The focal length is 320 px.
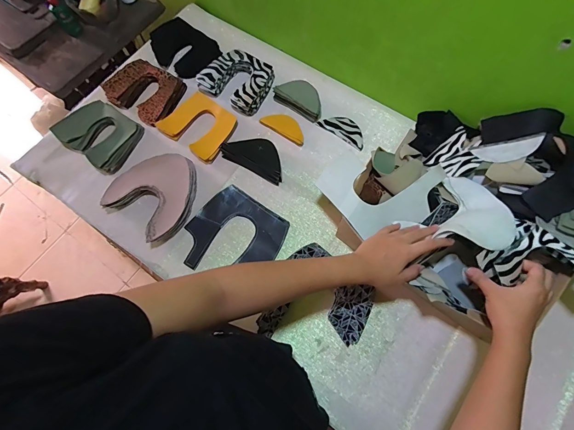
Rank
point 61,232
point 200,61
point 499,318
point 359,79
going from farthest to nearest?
1. point 61,232
2. point 200,61
3. point 359,79
4. point 499,318

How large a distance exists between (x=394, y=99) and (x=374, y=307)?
1.457ft

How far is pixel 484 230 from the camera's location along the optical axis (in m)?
0.493

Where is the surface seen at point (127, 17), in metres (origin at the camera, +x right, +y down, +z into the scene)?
(-0.455, -0.563, 0.904)

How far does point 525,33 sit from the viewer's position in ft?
1.478

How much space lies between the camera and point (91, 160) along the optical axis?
0.683 metres

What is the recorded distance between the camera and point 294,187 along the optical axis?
673 mm

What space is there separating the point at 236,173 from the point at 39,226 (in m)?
1.379

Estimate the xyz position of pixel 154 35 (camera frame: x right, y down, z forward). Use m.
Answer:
(-0.331, -0.450, 0.794)

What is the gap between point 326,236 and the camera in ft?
2.089

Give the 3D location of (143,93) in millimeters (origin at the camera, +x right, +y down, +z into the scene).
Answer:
(-352, -299, 781)

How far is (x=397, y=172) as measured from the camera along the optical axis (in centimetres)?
54.0

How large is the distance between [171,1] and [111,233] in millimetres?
745

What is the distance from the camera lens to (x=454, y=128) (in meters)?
0.626

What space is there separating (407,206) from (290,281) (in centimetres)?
26.2

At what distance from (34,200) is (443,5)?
1.868 m

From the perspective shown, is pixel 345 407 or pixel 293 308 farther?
pixel 293 308

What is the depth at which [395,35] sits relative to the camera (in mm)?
591

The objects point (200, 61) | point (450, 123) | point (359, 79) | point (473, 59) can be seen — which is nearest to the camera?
point (473, 59)

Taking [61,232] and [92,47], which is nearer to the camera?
[92,47]

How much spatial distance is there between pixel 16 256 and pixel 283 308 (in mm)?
1567

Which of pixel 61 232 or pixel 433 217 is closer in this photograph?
pixel 433 217

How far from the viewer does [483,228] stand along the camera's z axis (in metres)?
0.497
